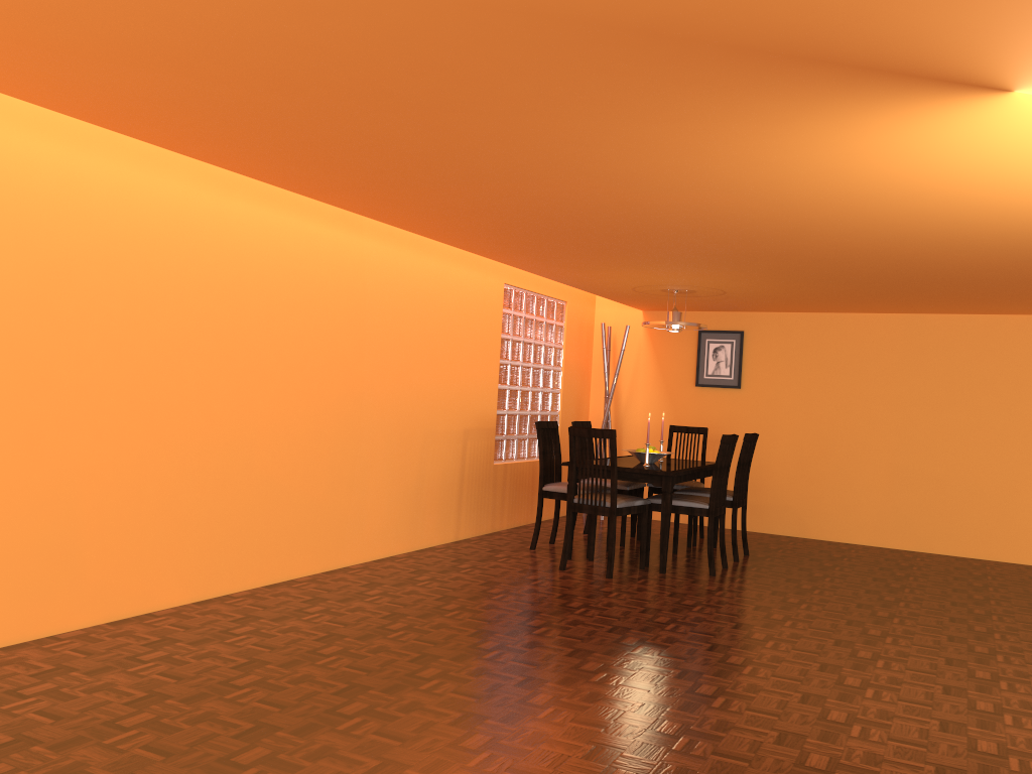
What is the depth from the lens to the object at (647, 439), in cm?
538.2
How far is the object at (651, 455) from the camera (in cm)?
565.1
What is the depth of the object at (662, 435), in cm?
590.3
